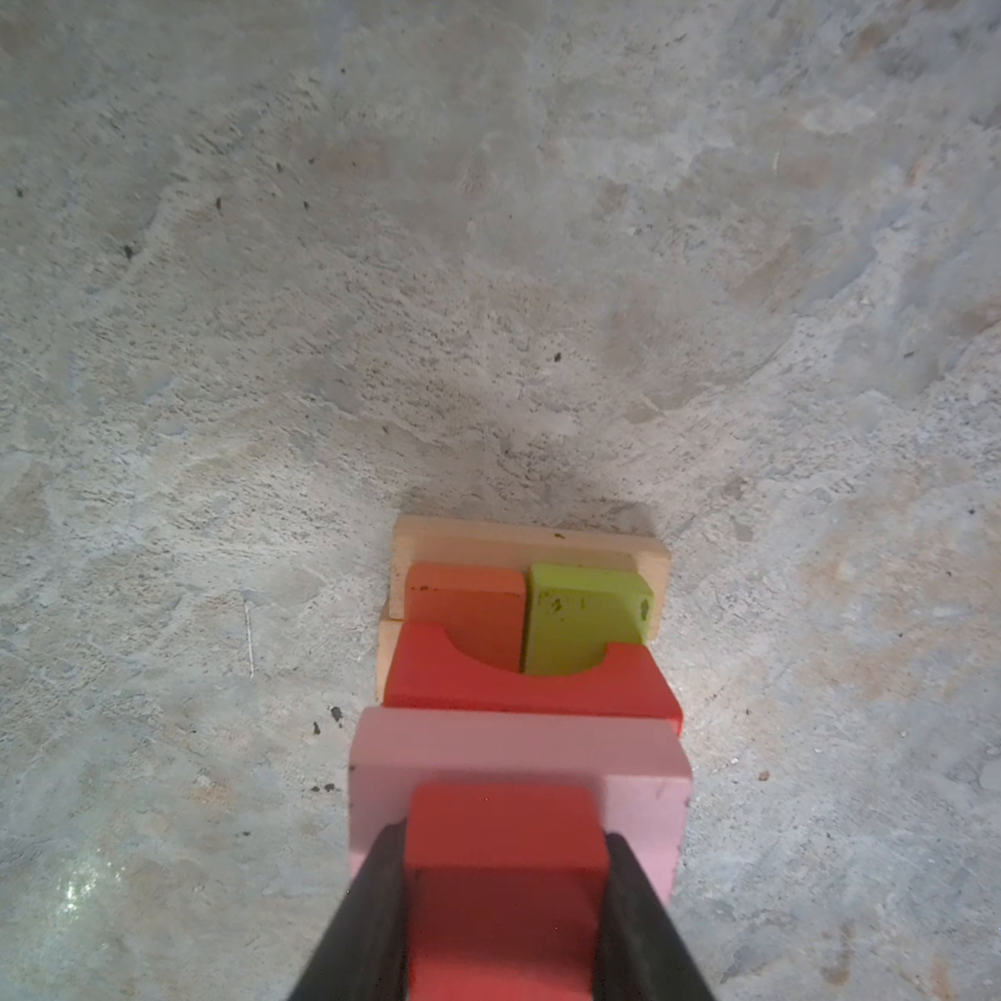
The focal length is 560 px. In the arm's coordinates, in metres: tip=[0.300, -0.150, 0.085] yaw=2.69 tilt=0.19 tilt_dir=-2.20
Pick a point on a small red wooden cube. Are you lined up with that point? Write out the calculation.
Small red wooden cube: pixel (502, 928)
Spot straight below the gripper: (491, 855)
Error right in the picture: about 0.001 m
Error up in the picture: about 0.002 m
Picture right, in the arm's axes = (cos(yaw), sin(yaw)) = (cos(2.69), sin(2.69)) = (-0.900, 0.436)
Picture up, in the arm's axes = (-sin(yaw), cos(yaw)) = (-0.436, -0.900)
Move = error right * picture right + error up * picture up = 0.001 * (-0.900, 0.436) + 0.002 * (-0.436, -0.900) = (-0.002, -0.001) m
Target = tip + move = (0.300, -0.150) + (-0.002, -0.001) = (0.298, -0.151) m
Distance to move = sqrt((-0.002)^2 + (-0.001)^2) = 0.002 m
Lined up (within 0.02 m)? 0.002 < 0.02, so yes
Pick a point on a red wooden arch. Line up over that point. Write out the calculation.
Red wooden arch: pixel (636, 688)
Spot straight below the gripper: (491, 855)
Error right in the picture: about 0.031 m
Error up in the picture: about 0.013 m
Picture right, in the arm's axes = (cos(yaw), sin(yaw)) = (cos(2.69), sin(2.69)) = (-0.900, 0.436)
Picture up, in the arm's axes = (-sin(yaw), cos(yaw)) = (-0.436, -0.900)
Move = error right * picture right + error up * picture up = 0.031 * (-0.900, 0.436) + 0.013 * (-0.436, -0.900) = (-0.034, 0.002) m
Target = tip + move = (0.300, -0.150) + (-0.034, 0.002) = (0.266, -0.148) m
Distance to move = sqrt((-0.034)^2 + 0.002^2) = 0.034 m
Already lined up (within 0.02 m)? 0.034 >= 0.02, so no
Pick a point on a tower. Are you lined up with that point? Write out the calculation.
Tower: pixel (523, 696)
Spot straight below the gripper: (491, 855)
Error right in the picture: about 0.007 m
Error up in the picture: about 0.015 m
Picture right, in the arm's axes = (cos(yaw), sin(yaw)) = (cos(2.69), sin(2.69)) = (-0.900, 0.436)
Picture up, in the arm's axes = (-sin(yaw), cos(yaw)) = (-0.436, -0.900)
Move = error right * picture right + error up * picture up = 0.007 * (-0.900, 0.436) + 0.015 * (-0.436, -0.900) = (-0.013, -0.010) m
Target = tip + move = (0.300, -0.150) + (-0.013, -0.010) = (0.287, -0.160) m
Distance to move = sqrt((-0.013)^2 + (-0.010)^2) = 0.016 m
Lined up (within 0.02 m)? 0.016 < 0.02, so yes
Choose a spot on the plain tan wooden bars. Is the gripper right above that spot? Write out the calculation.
Plain tan wooden bars: pixel (523, 542)
Spot straight below the gripper: (491, 855)
Error right in the picture: about 0.010 m
Error up in the picture: about 0.032 m
Picture right, in the arm's axes = (cos(yaw), sin(yaw)) = (cos(2.69), sin(2.69)) = (-0.900, 0.436)
Picture up, in the arm's axes = (-sin(yaw), cos(yaw)) = (-0.436, -0.900)
Move = error right * picture right + error up * picture up = 0.010 * (-0.900, 0.436) + 0.032 * (-0.436, -0.900) = (-0.023, -0.024) m
Target = tip + move = (0.300, -0.150) + (-0.023, -0.024) = (0.277, -0.174) m
Distance to move = sqrt((-0.023)^2 + (-0.024)^2) = 0.033 m
Lined up (within 0.02 m)? 0.033 >= 0.02, so no
